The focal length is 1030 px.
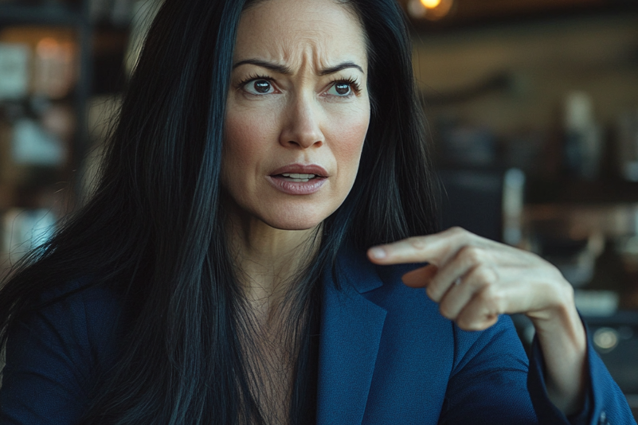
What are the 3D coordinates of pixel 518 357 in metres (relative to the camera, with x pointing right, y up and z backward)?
(0.30, -0.22, -1.55)

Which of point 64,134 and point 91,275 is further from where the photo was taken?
point 64,134

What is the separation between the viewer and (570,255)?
15.5 feet

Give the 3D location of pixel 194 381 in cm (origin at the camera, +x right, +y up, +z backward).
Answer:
(-17, -23, -141)

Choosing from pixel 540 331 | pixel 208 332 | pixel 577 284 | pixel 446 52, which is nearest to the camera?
pixel 540 331

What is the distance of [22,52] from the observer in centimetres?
492

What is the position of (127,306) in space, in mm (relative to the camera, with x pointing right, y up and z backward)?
(-276, -136, -1482)

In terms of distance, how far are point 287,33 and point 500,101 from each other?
436 cm

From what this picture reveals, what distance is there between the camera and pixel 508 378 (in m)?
1.50

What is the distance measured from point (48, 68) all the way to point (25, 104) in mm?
203

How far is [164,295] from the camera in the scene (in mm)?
1445

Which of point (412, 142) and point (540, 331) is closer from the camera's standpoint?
point (540, 331)

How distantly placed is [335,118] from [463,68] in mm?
4471

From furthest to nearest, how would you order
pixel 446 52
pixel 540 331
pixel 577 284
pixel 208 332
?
pixel 446 52, pixel 577 284, pixel 208 332, pixel 540 331

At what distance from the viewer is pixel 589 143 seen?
17.2 ft

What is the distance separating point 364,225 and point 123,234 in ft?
1.27

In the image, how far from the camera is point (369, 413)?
1448 mm

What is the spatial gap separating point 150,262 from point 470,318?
0.55 m

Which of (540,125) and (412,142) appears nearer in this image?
(412,142)

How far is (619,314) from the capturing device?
3490 mm

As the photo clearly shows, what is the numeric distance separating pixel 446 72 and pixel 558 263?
1.59 m

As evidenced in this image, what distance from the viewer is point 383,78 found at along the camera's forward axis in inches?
67.5

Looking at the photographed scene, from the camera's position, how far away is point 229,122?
147 cm
